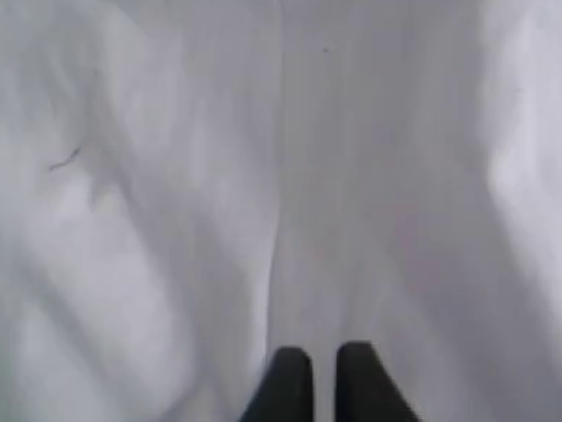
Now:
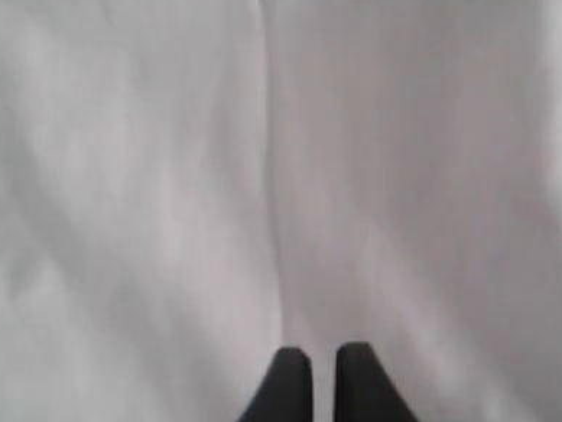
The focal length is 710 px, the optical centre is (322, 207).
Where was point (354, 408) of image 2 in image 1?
on the gripper
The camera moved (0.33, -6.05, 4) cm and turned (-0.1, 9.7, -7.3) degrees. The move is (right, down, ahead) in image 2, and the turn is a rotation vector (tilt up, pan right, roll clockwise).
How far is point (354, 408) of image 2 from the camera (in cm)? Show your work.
In image 1: it moves with the camera, so can't triangulate
Depth ≈ 9.4 cm
